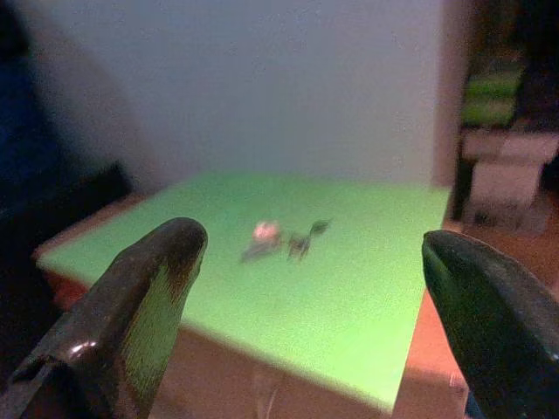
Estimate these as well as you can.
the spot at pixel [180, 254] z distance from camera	83mm
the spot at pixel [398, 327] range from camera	395mm
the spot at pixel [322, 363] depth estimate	364mm
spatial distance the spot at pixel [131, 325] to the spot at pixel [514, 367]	68mm
